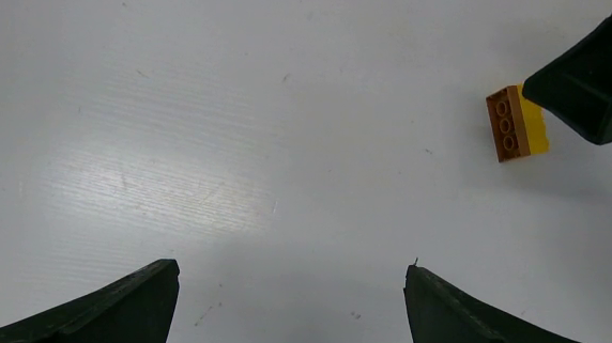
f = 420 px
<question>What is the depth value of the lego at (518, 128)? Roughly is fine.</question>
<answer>36 centimeters</answer>
